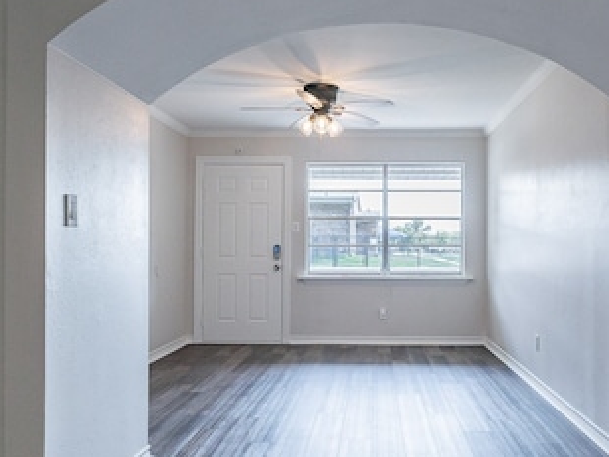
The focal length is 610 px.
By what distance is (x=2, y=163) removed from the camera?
7.69 ft

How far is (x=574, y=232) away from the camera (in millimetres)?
3692

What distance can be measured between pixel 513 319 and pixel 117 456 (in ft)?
12.3

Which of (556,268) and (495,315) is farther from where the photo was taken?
(495,315)

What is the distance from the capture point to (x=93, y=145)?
8.89 feet

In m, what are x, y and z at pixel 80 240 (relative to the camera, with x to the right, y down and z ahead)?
(-0.87, 0.05, 2.57)

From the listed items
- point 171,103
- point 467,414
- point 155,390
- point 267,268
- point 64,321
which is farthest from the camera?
point 267,268

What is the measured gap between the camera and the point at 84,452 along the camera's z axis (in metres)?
2.54

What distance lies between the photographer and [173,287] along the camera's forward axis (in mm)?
6701

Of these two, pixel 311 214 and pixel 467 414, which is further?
pixel 311 214

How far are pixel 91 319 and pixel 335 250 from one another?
4524 millimetres

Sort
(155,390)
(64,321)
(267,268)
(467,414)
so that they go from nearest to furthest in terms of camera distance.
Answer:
(64,321) → (467,414) → (155,390) → (267,268)

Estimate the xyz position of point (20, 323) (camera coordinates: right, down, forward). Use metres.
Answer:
(-0.99, 0.34, 2.30)

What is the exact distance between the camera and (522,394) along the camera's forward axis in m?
4.35

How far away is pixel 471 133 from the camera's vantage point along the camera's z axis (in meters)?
6.71

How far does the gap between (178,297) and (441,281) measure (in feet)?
9.48

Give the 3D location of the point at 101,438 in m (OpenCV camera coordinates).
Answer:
(-0.85, 0.90, 2.70)

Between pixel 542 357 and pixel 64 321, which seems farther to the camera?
pixel 542 357

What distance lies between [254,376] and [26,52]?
3.46 m

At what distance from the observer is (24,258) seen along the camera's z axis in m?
2.32

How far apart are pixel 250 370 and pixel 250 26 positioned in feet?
11.2

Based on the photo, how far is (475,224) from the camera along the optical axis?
6719mm

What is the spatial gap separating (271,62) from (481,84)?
5.54 ft
